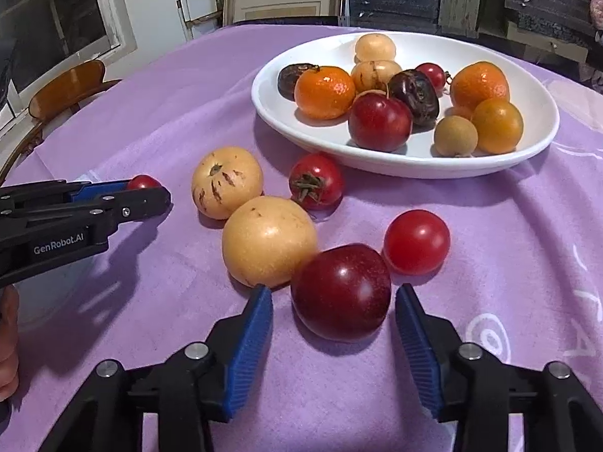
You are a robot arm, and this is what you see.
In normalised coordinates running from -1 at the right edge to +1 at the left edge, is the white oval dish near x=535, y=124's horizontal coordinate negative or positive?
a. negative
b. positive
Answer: a
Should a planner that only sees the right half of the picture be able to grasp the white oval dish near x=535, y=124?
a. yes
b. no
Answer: a
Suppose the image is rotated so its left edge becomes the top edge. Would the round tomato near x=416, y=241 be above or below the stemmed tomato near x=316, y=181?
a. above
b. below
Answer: b
